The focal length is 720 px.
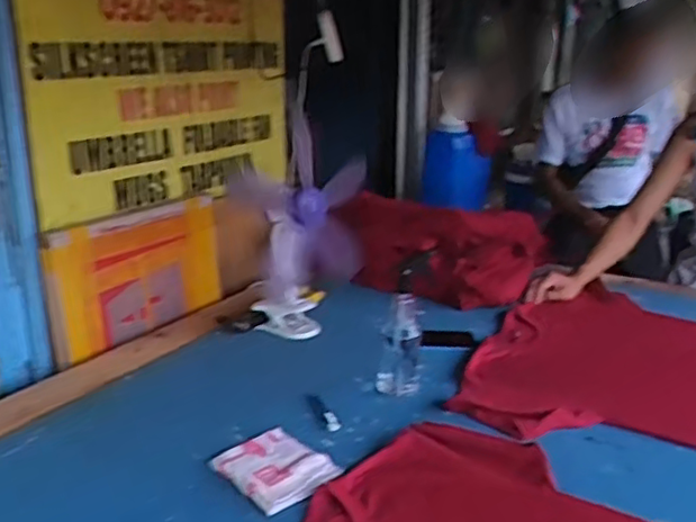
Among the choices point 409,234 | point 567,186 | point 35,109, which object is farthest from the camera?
point 567,186

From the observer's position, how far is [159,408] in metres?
1.206

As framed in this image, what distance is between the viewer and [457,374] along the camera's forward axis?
50.48 inches

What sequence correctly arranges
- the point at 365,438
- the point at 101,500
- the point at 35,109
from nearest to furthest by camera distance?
1. the point at 101,500
2. the point at 365,438
3. the point at 35,109

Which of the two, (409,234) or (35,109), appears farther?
(409,234)

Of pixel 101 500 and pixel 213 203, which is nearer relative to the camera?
pixel 101 500

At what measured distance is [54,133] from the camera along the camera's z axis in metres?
1.355

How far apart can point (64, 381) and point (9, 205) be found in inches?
13.49

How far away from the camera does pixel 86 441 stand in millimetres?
1108

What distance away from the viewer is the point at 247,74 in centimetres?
177.4

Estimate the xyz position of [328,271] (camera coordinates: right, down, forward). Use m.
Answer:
(-0.040, 0.022, 1.500)

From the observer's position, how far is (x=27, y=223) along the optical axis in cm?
134.7

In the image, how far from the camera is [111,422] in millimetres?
1157

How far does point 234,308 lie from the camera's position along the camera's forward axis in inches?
59.67

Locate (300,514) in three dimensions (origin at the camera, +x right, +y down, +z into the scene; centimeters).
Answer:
(-6.1, 32.6, 92.5)

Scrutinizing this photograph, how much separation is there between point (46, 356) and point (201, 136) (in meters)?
0.609

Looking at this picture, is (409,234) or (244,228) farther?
(244,228)

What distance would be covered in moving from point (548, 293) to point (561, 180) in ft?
3.672

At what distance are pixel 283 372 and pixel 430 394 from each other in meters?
0.285

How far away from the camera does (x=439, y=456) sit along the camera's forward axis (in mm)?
1041

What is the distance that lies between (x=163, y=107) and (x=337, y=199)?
1.432 ft

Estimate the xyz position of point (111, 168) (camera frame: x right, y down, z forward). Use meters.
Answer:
(-0.486, -0.191, 1.477)

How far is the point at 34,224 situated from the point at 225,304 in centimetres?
41.6
